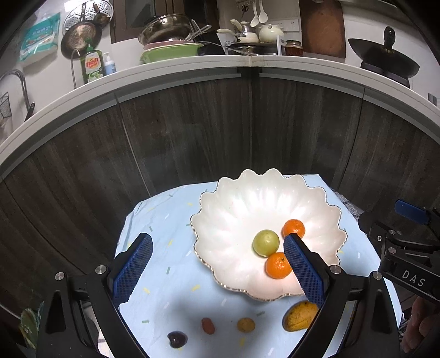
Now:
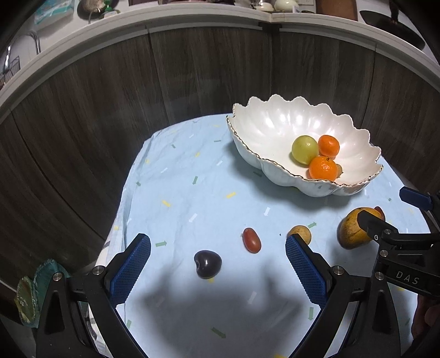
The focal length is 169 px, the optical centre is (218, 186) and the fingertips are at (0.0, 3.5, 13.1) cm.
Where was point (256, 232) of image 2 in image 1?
[211, 321]
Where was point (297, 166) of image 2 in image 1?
[257, 257]
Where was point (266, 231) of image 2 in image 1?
[221, 318]
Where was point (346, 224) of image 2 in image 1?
[289, 317]
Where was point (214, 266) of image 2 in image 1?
[183, 341]
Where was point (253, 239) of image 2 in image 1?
[209, 326]
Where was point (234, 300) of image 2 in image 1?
out of view
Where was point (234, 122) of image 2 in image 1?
[201, 219]
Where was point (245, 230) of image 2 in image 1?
[203, 319]
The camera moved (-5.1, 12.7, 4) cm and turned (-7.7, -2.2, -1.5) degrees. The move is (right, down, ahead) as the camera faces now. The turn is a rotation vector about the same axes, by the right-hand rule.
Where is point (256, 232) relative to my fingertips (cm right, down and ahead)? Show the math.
Same point in image 1: (211, 321)
Lens distortion: too large to triangulate
Estimated depth ~ 19.6 cm
Right of the camera ~ 4.6 cm
Down from the camera ~ 5.5 cm
Offset = (right, down, depth) - fingertips = (4.6, 5.5, 19.6) - (0.0, 3.5, 13.1) = (4.6, 2.0, 6.5) cm
Between the fingers? no
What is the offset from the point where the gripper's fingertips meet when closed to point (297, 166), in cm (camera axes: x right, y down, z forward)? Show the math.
Same point in image 1: (257, 257)
Lens distortion: too large to triangulate
Estimated depth ~ 26.0 cm
Right of the camera ~ 13.2 cm
Down from the camera ~ -3.4 cm
Offset = (right, down, depth) - fingertips = (13.2, -3.4, 26.0) - (0.0, 3.5, 13.1) = (13.2, -6.9, 12.9) cm
Between the fingers? no
